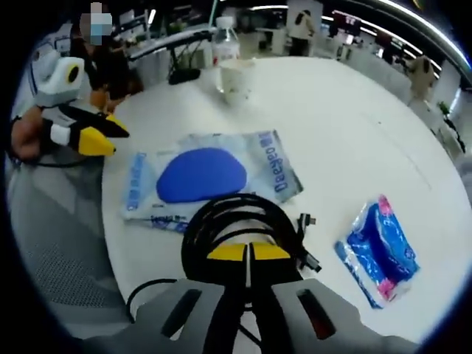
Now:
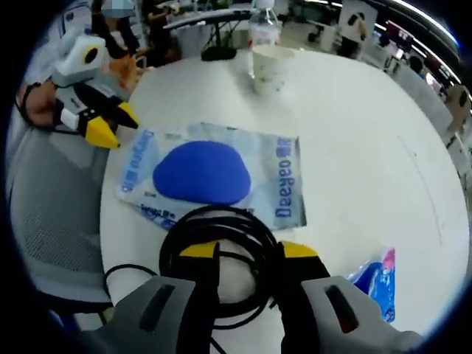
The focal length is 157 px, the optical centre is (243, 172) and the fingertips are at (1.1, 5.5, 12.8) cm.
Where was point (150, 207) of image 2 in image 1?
[160, 216]
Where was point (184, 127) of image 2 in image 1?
[173, 142]
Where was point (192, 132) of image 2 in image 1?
[182, 144]
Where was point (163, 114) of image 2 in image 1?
[149, 137]
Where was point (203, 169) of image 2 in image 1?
[201, 171]
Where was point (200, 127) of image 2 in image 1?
[188, 138]
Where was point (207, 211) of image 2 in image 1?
[216, 203]
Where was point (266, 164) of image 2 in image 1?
[255, 156]
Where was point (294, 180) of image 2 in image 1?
[282, 159]
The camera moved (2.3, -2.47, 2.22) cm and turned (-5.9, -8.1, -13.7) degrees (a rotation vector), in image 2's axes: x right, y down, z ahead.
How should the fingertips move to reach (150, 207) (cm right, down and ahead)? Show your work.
In image 1: (160, 216)
Lens distortion: too large to triangulate
Depth ≈ 13.9 cm
Right of the camera ≈ -9.8 cm
Down from the camera ≈ 3.6 cm
Offset = (right, down, depth) − fingertips = (-9.8, 3.6, 13.9) − (1.1, 5.5, 12.8) = (-10.9, -1.9, 1.1) cm
Is that point where the fingertips would close? no
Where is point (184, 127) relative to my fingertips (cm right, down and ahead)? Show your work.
In image 1: (173, 142)
Lens distortion: small
Without the rotation = (173, 142) rotated by (5.9, 8.1, 13.7) degrees = (207, 114)
Parallax in x = 207 − 184 = 23 px
Pixels from centre = 207 − 243 = -36 px
Depth = (focal length × move right − pixels from centre × move ahead) / parallax = (157 × 2.3 − (-36) × 2.22) / 23 = (361.1 − (-79.92)) / 23 = 441.02 / 23 = 19.2 cm
Right of the camera ≈ -7.9 cm
Down from the camera ≈ -6.1 cm
Offset = (right, down, depth) − fingertips = (-7.9, -6.1, 19.2) − (1.1, 5.5, 12.8) = (-9.0, -11.6, 6.4) cm
Is that point where the fingertips would close? no
